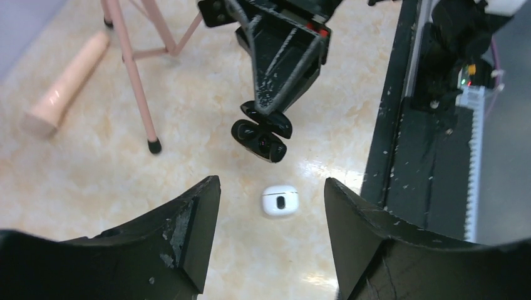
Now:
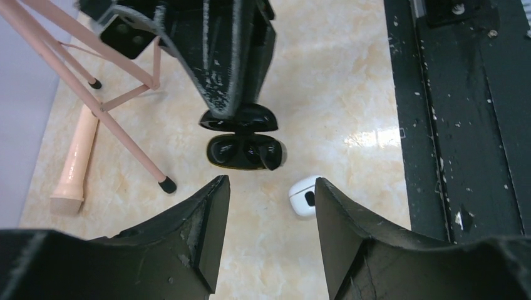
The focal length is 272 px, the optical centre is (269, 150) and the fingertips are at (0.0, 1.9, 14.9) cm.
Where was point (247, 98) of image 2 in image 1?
[280, 108]
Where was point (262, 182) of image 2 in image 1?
[242, 174]
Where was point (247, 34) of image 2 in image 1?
[304, 69]
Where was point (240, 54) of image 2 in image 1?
[293, 79]
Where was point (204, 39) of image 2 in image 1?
[276, 56]
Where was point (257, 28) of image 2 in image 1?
[311, 67]
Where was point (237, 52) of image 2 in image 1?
[293, 78]
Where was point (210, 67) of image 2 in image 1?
[269, 75]
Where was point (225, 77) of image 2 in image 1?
[276, 87]
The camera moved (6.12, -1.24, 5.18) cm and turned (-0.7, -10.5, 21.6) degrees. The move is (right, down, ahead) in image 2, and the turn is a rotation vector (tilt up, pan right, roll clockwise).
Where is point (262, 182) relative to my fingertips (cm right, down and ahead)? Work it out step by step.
Same point in image 1: (242, 174)
Lens distortion: small
With the camera's turn undone = (242, 174) rotated by (0.7, 10.5, -21.6) degrees = (301, 170)
Shift in x = 301 - 262 = 39 px
Pixels from centre = 301 - 269 = 32 px
Depth = (focal length · move right - pixels from centre · move ahead) / shift = (272 · 6.12 - 32 · 5.18) / 39 = (1664.64 - 165.76) / 39 = 1498.88 / 39 = 38.4 cm
Right of the camera = (x - centre x) · depth / focal length = (262 - 269) · 38.4 / 272 = -1.0 cm
Down from the camera = (y - centre y) · depth / focal length = (182 - 150) · 38.4 / 272 = 4.5 cm
From the fingertips = (right, down, depth) - fingertips = (-1.0, 4.5, 38.4) - (0.0, 1.9, 14.9) = (-1.0, 2.6, 23.5) cm
Between the fingers? no
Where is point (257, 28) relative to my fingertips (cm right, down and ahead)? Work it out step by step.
Same point in image 1: (311, 67)
Lens distortion: small
With the camera's turn undone = (311, 67) rotated by (0.7, 10.5, -21.6) degrees = (327, 41)
Shift in x = 327 - 257 = 70 px
Pixels from centre = 327 - 269 = 58 px
Depth = (focal length · move right - pixels from centre · move ahead) / shift = (272 · 6.12 - 58 · 5.18) / 70 = (1664.64 - 300.44) / 70 = 1364.2 / 70 = 19.5 cm
Right of the camera = (x - centre x) · depth / focal length = (257 - 269) · 19.5 / 272 = -0.9 cm
Down from the camera = (y - centre y) · depth / focal length = (28 - 150) · 19.5 / 272 = -8.7 cm
From the fingertips = (right, down, depth) - fingertips = (-0.9, -8.7, 19.5) - (0.0, 1.9, 14.9) = (-0.9, -10.6, 4.6) cm
Between the fingers? no
